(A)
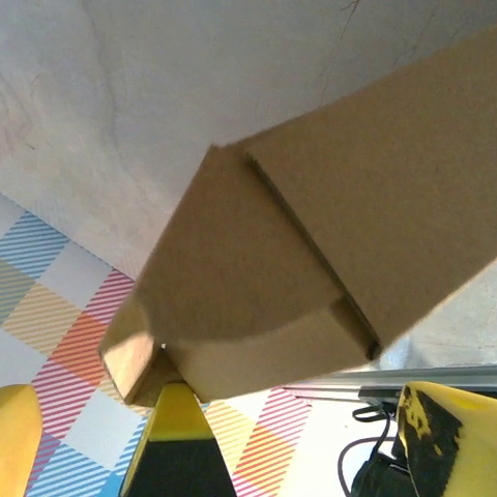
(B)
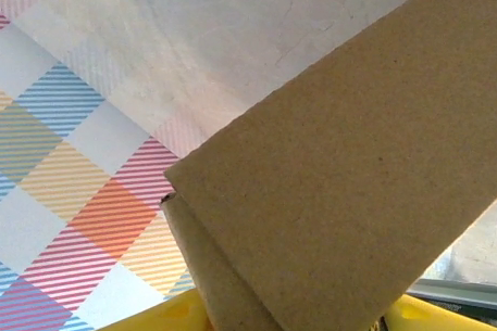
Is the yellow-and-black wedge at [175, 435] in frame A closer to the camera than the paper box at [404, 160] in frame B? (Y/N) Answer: N.
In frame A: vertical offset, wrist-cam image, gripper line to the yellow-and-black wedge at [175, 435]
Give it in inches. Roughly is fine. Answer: 4 down
